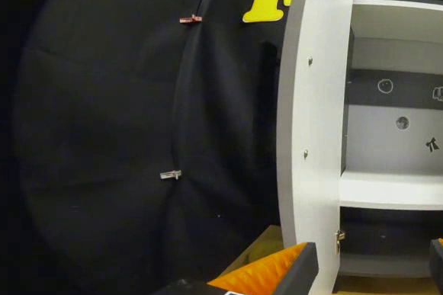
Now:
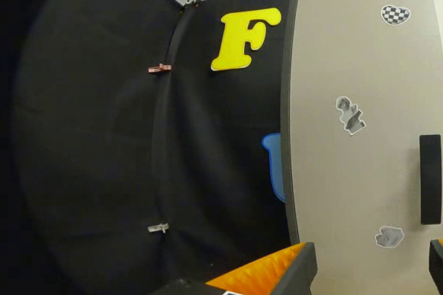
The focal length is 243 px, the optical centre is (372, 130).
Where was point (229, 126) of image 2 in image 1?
[255, 76]
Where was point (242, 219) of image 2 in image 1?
[255, 167]
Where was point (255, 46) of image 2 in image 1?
[287, 2]
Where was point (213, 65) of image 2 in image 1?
[245, 18]
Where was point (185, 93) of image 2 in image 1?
[214, 42]
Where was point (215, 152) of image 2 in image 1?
[238, 99]
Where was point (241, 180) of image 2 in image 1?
[260, 128]
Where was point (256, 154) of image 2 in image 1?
hidden
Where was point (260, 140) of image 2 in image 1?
hidden
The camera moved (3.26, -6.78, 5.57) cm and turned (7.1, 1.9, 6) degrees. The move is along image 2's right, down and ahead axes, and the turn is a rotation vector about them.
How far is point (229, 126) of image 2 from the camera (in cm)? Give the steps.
Match in image 1: (255, 76)
Lens distortion: too large to triangulate
Depth ≈ 81.8 cm
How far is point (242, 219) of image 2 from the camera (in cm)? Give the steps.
Match in image 1: (255, 167)
Lens distortion: too large to triangulate
Depth ≈ 80.2 cm
